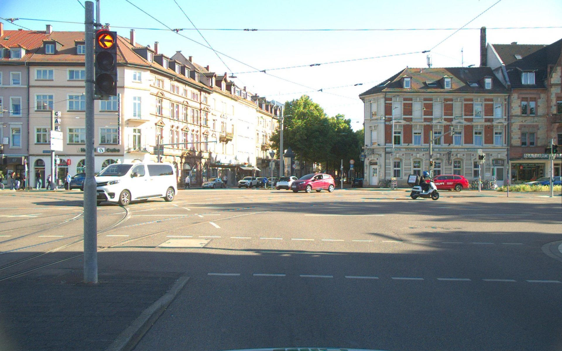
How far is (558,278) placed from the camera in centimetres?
716

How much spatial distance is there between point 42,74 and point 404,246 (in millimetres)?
58368

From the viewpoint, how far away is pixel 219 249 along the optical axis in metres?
8.97

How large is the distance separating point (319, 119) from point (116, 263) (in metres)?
63.8

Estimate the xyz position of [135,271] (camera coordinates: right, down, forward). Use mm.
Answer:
(-2224, 1395, 7005)

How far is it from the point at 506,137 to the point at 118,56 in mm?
59746

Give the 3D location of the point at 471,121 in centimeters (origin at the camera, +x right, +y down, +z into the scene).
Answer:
(2285, -602, 5811)

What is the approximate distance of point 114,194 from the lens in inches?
815

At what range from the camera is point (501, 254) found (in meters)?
9.16

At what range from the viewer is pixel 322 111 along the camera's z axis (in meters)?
69.9

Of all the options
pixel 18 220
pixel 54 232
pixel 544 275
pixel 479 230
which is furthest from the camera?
pixel 18 220

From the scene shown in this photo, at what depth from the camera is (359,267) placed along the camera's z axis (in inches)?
305

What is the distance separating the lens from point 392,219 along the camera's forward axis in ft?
50.7

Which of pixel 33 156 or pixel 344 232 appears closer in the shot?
pixel 344 232

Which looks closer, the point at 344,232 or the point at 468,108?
the point at 344,232

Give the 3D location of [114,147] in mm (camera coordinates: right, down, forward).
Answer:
(-20712, -2927, 57113)

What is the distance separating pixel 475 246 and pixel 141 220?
947 centimetres

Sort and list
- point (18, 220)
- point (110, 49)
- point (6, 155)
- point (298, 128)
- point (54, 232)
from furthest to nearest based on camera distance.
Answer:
1. point (298, 128)
2. point (6, 155)
3. point (18, 220)
4. point (54, 232)
5. point (110, 49)

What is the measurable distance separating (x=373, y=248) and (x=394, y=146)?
4965cm

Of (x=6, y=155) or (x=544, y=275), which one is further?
(x=6, y=155)

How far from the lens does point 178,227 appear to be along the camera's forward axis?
1260 centimetres

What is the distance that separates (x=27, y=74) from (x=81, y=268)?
192 feet

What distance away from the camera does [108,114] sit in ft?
187
